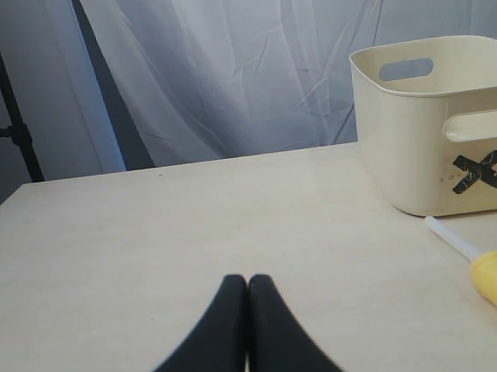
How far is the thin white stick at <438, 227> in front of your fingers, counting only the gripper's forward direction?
Approx. 12.1 inches.
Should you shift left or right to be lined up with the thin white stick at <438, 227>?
Right.
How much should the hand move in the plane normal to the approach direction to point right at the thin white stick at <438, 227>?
7.9 inches right; 4.8 inches down.
